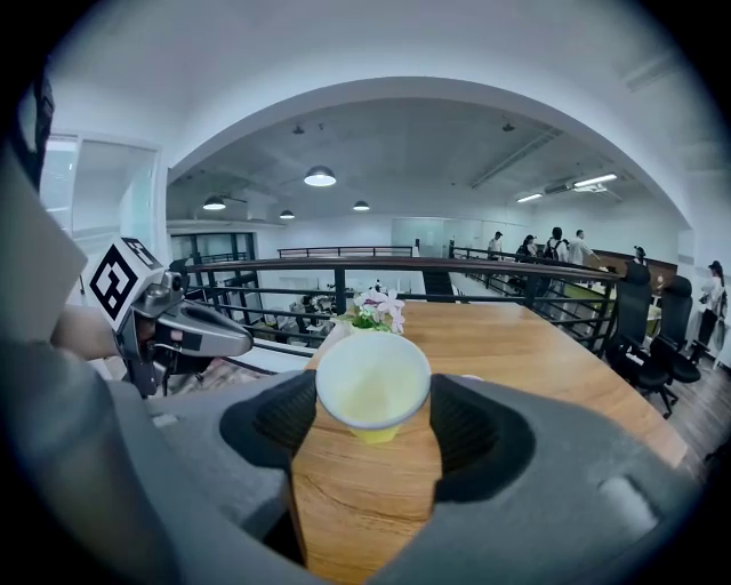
[request] At which pixel can you see the yellow cup, and how far away, in meters?
[reply] (374, 383), 0.10 m
